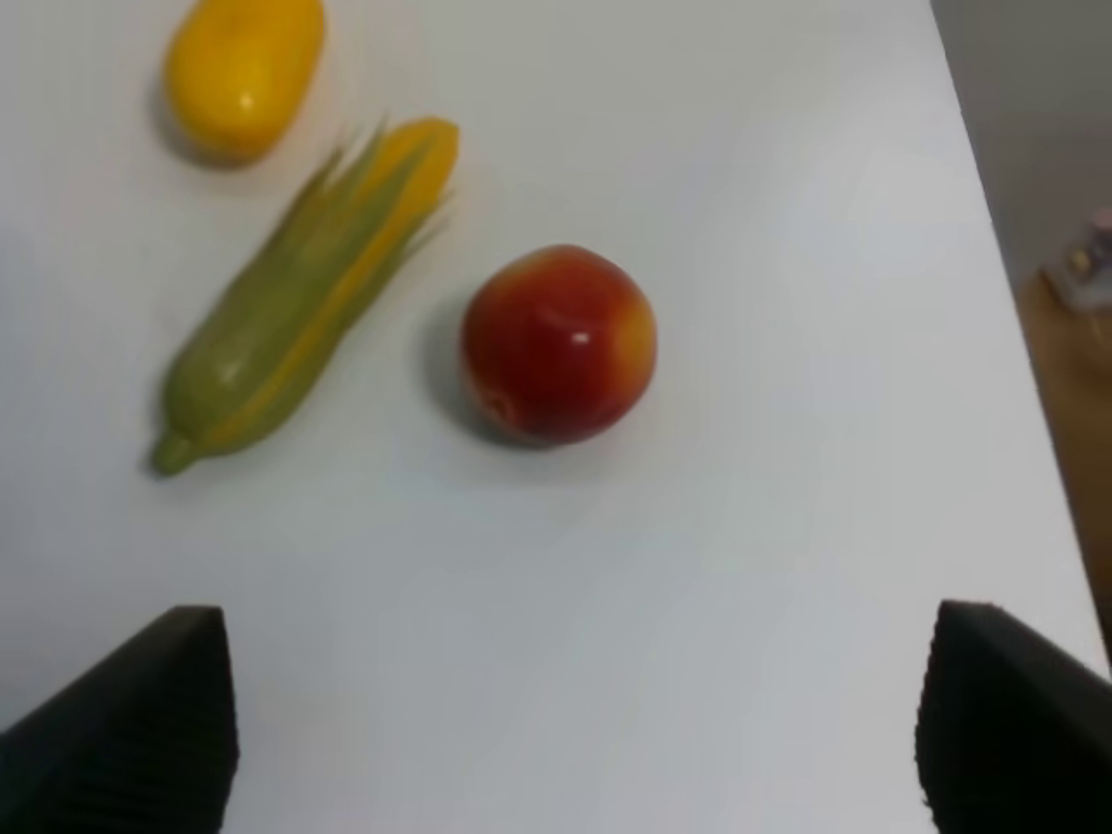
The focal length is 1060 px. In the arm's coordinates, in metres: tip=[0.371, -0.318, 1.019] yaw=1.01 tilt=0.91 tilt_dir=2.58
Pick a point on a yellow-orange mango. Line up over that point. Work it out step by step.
Yellow-orange mango: at (244, 72)
Going straight down, the gripper lands: below the image
Error right in the image ≈ -0.127 m
Error up in the image ≈ 0.324 m
Image right, in the arm's axes = (cos(yaw), sin(yaw)) = (cos(1.01), sin(1.01)) = (0.532, 0.847)
Image up, in the arm's axes = (-sin(yaw), cos(yaw)) = (-0.847, 0.532)
Move = error right × image right + error up × image up = -0.127 × (0.532, 0.847) + 0.324 × (-0.847, 0.532) = (-0.342, 0.065) m
Target = tip + move = (0.371, -0.318) + (-0.342, 0.065) = (0.029, -0.253) m
Length of the move = √((-0.342)² + 0.065²) = 0.348 m
Lined up to begin with (within 0.02 m)? 0.348 ≥ 0.02, so no
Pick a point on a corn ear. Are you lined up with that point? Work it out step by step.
Corn ear: at (303, 296)
Going straight down, the gripper lands: below the image
Error right in the image ≈ -0.094 m
Error up in the image ≈ 0.220 m
Image right, in the arm's axes = (cos(yaw), sin(yaw)) = (cos(1.01), sin(1.01)) = (0.532, 0.847)
Image up, in the arm's axes = (-sin(yaw), cos(yaw)) = (-0.847, 0.532)
Move = error right × image right + error up × image up = -0.094 × (0.532, 0.847) + 0.220 × (-0.847, 0.532) = (-0.236, 0.037) m
Target = tip + move = (0.371, -0.318) + (-0.236, 0.037) = (0.135, -0.281) m
Length of the move = √((-0.236)² + 0.037²) = 0.239 m
Lined up (within 0.02 m)? 0.239 ≥ 0.02, so no
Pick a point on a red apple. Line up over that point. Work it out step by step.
Red apple: at (560, 344)
Going straight down, the gripper lands: below the image
Error right in the image ≈ 0.007 m
Error up in the image ≈ 0.183 m
Image right, in the arm's axes = (cos(yaw), sin(yaw)) = (cos(1.01), sin(1.01)) = (0.532, 0.847)
Image up, in the arm's axes = (-sin(yaw), cos(yaw)) = (-0.847, 0.532)
Move = error right × image right + error up × image up = 0.007 × (0.532, 0.847) + 0.183 × (-0.847, 0.532) = (-0.151, 0.103) m
Target = tip + move = (0.371, -0.318) + (-0.151, 0.103) = (0.220, -0.215) m
Length of the move = √((-0.151)² + 0.103²) = 0.183 m
Lined up to begin with (within 0.02 m)? 0.183 ≥ 0.02, so no
